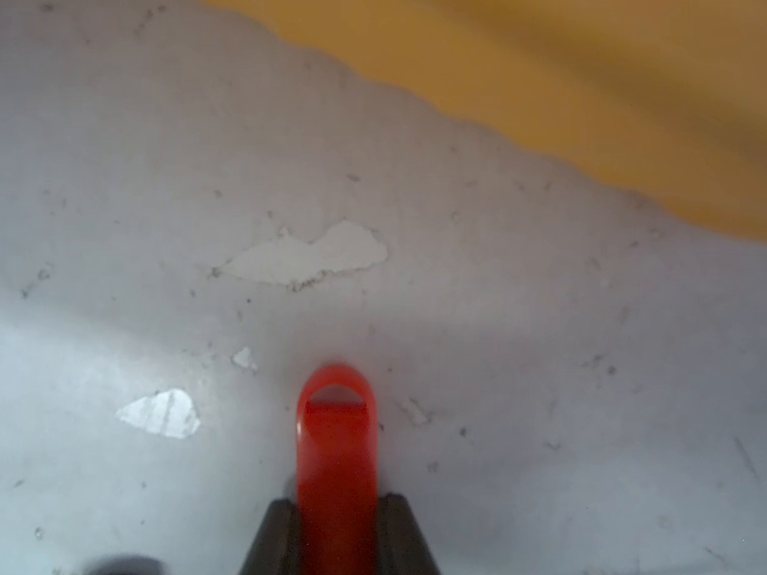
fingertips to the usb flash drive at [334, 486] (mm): 17
